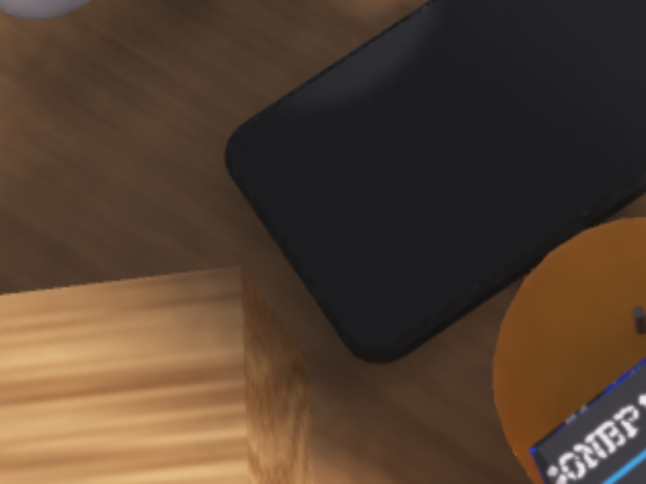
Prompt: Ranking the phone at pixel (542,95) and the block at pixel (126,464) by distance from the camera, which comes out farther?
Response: phone

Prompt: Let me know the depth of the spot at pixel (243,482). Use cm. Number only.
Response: 39

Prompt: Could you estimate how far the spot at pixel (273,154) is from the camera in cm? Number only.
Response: 48

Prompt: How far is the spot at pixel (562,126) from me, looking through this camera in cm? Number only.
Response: 47

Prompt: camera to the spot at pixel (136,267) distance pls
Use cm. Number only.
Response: 48

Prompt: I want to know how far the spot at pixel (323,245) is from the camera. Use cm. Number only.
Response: 47

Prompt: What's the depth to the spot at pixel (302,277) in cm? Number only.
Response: 47

